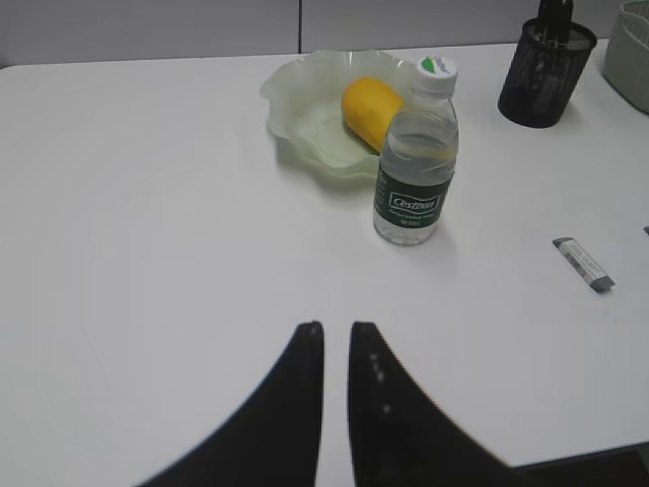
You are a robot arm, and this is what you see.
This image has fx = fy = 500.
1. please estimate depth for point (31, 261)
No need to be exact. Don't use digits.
seventeen inches
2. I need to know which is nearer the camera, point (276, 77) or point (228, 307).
point (228, 307)
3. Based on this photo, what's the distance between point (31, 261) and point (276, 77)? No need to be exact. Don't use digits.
twelve inches
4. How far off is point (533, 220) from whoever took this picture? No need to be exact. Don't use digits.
nineteen inches
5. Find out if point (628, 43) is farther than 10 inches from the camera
yep
